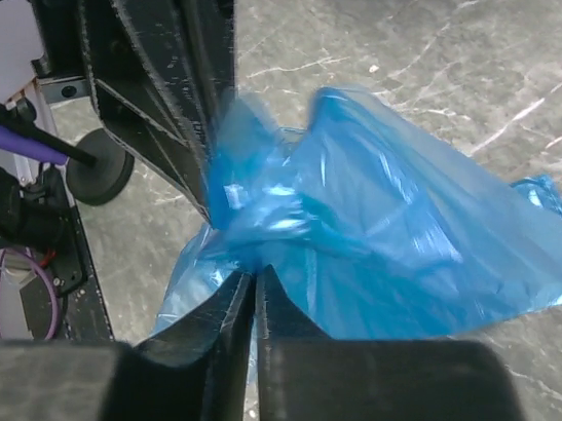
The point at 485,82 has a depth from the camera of 42 centimetres.
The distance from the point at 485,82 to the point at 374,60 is 12 centimetres.
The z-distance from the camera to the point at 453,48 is 44 centimetres.
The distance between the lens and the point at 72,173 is 57 centimetres.
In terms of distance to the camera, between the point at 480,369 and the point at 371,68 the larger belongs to the point at 371,68.
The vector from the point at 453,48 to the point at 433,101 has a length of 6 centimetres.
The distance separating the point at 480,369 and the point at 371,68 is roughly 48 centimetres.
